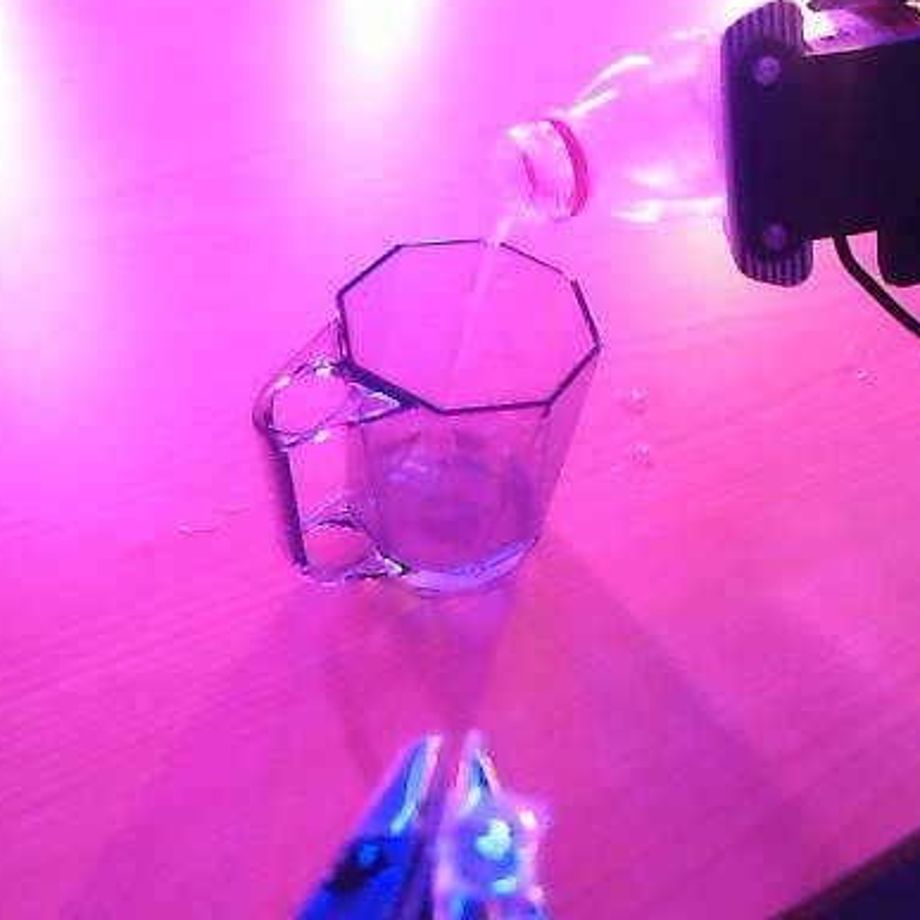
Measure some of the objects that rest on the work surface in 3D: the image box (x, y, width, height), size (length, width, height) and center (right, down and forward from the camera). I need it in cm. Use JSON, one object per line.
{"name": "clear glass mug", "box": [254, 240, 347, 352], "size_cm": [12.3, 10.1, 10.5], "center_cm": [-1.7, -2.5, 37.7]}

